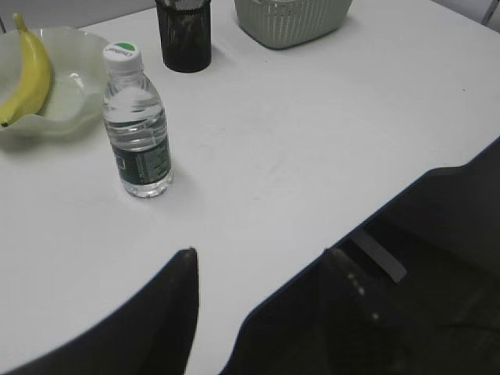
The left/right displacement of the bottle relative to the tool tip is four inches to the left.
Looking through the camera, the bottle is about fourteen inches away.
